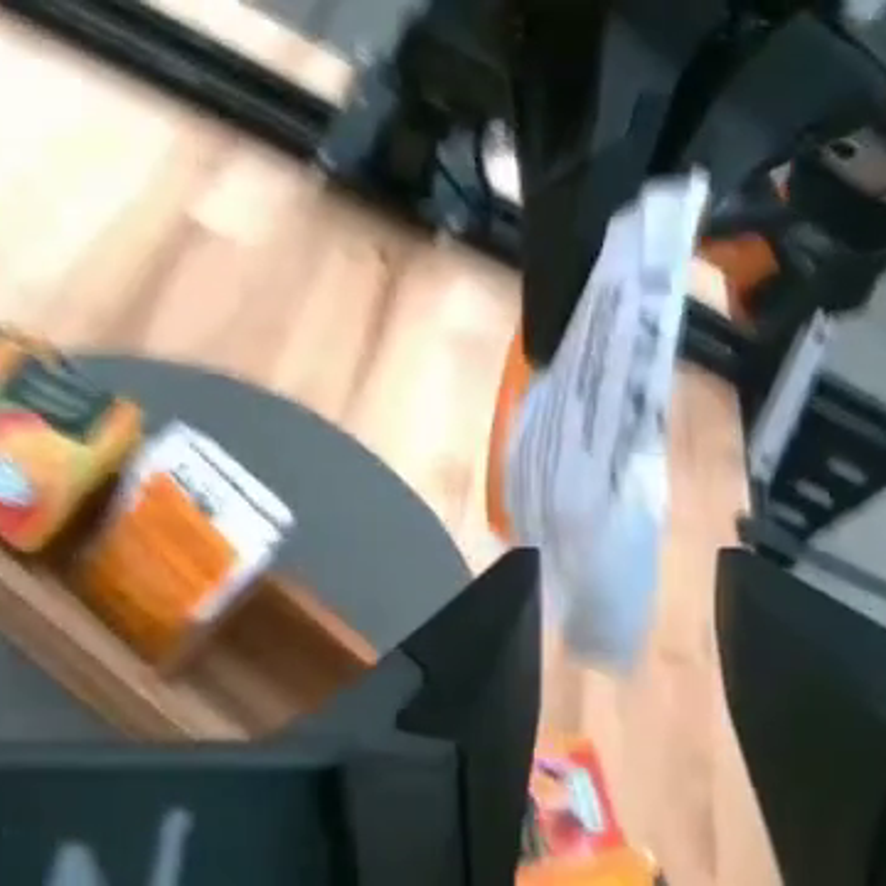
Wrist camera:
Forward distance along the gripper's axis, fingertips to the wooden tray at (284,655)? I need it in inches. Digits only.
8.8
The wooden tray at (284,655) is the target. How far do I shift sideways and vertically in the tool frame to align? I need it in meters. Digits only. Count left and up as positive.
+0.142, -0.165
